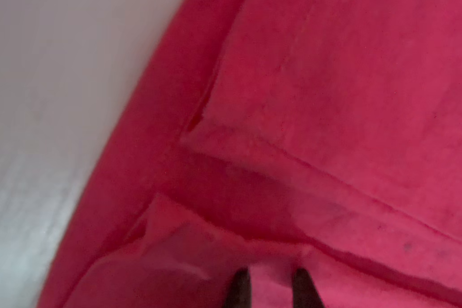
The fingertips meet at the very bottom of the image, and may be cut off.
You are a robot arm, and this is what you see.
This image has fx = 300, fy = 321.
The lateral move that lines the hand up with the pink cloth at x=444, y=39 is 5.2 cm right.
The gripper-frame vertical offset from the gripper line to the pink cloth at x=444, y=39 comes out to 6.7 cm up.
